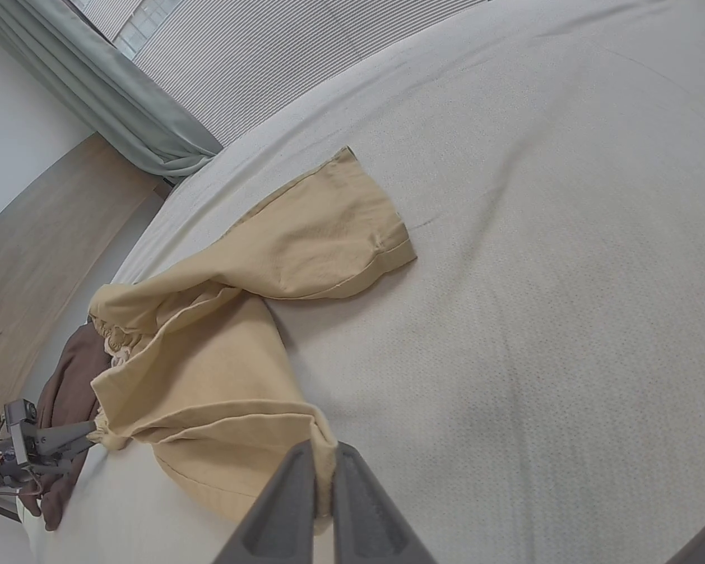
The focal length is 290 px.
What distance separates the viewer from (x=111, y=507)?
183mm

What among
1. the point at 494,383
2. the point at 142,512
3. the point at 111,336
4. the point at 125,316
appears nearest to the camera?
the point at 494,383

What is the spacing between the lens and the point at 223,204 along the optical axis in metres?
0.52

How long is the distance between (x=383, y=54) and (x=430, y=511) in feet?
3.30

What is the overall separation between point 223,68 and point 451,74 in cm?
106.0

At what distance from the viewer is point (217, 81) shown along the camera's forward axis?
3.246 ft

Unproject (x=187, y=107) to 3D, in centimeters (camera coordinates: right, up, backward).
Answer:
(-71.0, 78.1, -104.7)

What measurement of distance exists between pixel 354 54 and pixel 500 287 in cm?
120.5

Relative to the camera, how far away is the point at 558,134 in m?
0.18

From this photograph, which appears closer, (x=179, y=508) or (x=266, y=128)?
(x=179, y=508)

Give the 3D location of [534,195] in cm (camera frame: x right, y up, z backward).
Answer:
(11.5, 5.4, -16.4)

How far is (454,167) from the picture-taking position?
22.2 cm

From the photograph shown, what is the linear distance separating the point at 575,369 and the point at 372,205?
0.17m

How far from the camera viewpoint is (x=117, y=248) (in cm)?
90.6

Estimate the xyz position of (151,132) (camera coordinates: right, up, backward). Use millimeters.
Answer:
(-832, 643, -971)

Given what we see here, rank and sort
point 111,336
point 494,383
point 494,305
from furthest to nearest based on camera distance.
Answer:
point 111,336 > point 494,305 > point 494,383

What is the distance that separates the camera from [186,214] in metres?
0.69

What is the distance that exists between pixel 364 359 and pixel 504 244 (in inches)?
4.06

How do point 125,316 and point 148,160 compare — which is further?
point 148,160

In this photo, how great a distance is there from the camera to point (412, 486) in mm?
108

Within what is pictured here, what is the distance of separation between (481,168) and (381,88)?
376mm

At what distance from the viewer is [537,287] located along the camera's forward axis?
0.13 m

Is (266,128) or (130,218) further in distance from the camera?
(130,218)
